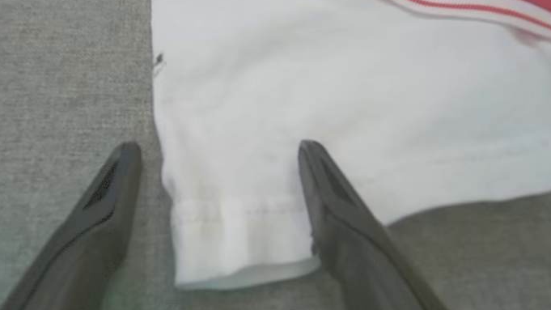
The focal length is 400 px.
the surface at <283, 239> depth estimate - 0.096 m
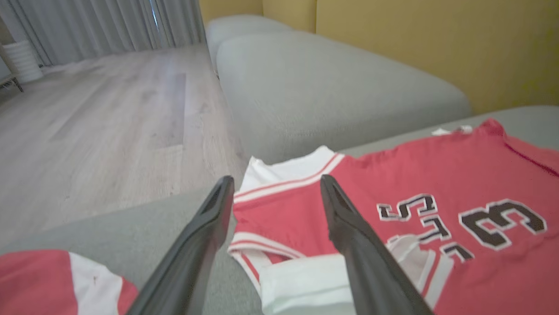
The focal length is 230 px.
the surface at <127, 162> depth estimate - 0.956 m
